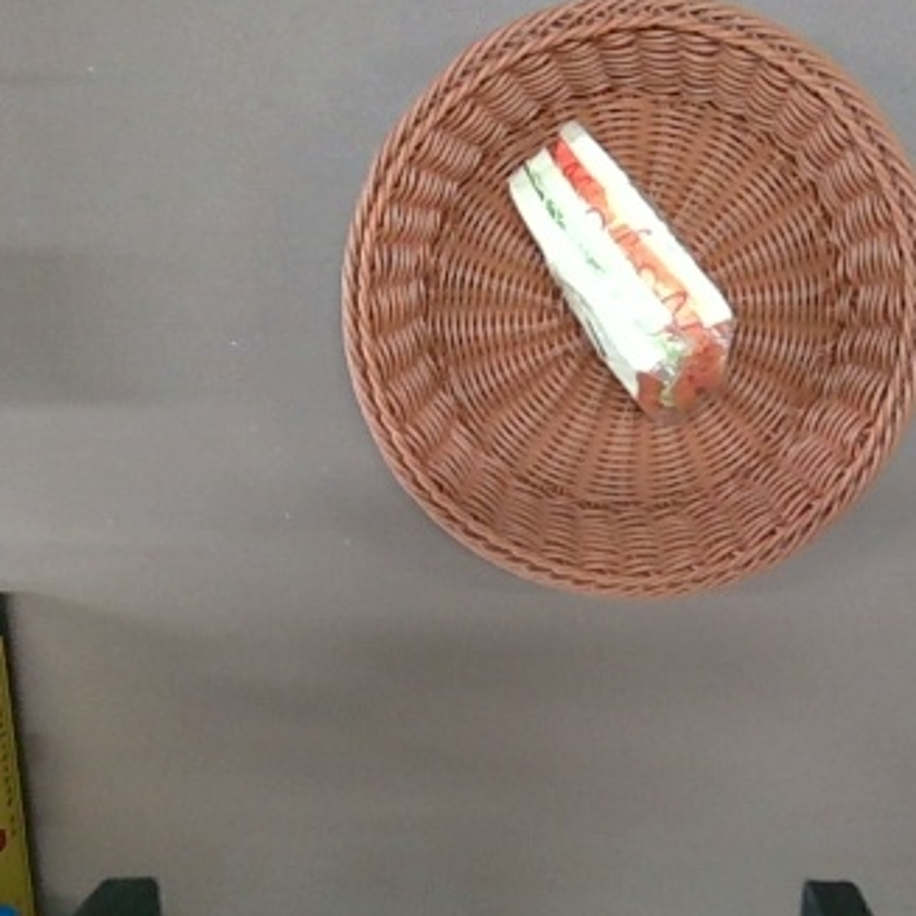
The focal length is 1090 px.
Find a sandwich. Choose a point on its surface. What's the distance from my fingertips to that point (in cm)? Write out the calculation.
Where the fingertips would meet: pixel (490, 898), depth ≈ 16.3 cm
Sandwich: pixel (620, 270), depth ≈ 49.3 cm
Forward = object depth - fingertip depth = 49.3 - 16.3 = 33.0 cm
Right of the fingertips ≈ 3.5 cm
Down from the fingertips ≈ -17.9 cm
Straight-line distance = √(forward² + right² + down²) = √(33.0² + 3.5² + (-17.9)²) = 37.7 cm
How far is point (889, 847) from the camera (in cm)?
66.9
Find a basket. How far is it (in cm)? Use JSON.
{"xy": [483, 399], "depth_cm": 59.2}
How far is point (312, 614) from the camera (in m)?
0.64
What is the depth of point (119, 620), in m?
0.64
